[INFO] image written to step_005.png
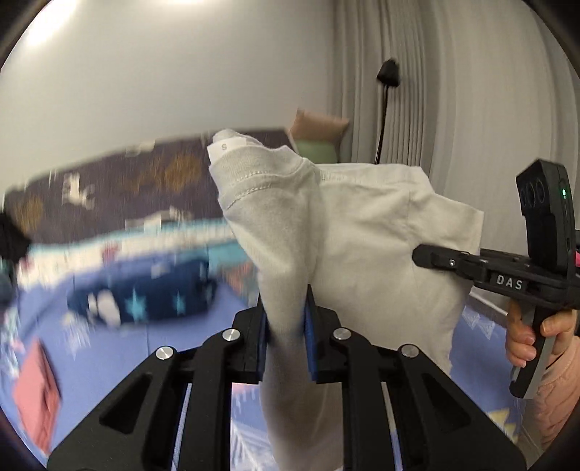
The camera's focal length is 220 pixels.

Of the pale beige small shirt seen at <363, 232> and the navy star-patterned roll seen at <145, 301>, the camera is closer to the pale beige small shirt.
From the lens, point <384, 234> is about 7.2 inches away.
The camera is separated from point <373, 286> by 6.7 inches.
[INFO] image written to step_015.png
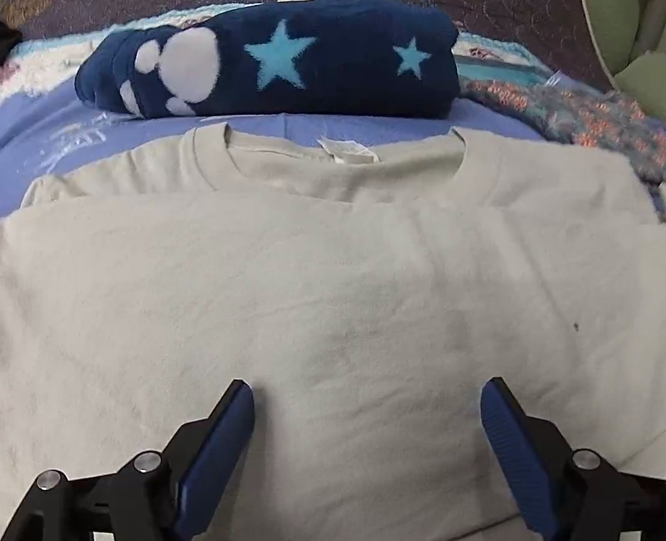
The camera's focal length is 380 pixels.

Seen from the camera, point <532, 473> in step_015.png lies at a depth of 2.7 inches.
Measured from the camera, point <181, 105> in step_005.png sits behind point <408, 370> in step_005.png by 37.7 inches.
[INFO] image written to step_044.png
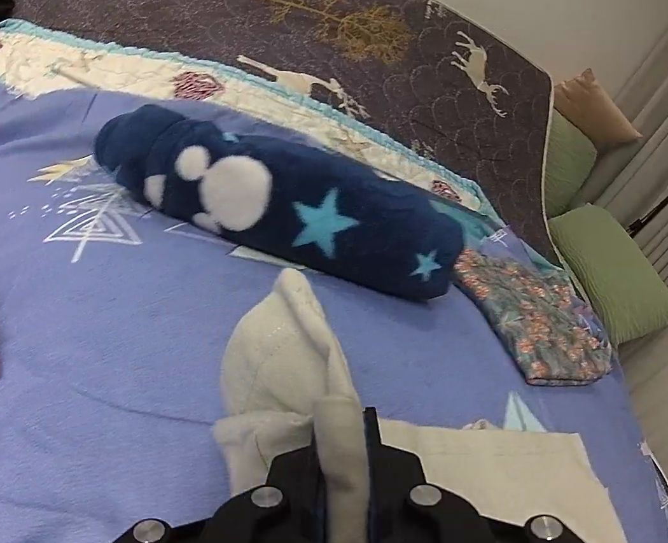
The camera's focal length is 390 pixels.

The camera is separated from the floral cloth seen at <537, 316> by 17.3 inches.
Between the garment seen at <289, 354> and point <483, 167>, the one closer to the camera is the garment seen at <289, 354>.
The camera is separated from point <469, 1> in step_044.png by 38.5 inches.
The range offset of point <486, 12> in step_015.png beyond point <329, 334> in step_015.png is 23.4 inches.
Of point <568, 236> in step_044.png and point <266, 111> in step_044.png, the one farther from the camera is point <568, 236> in step_044.png.
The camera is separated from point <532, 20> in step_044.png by 40.2 inches.
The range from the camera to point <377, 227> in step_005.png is 7.2 inches.
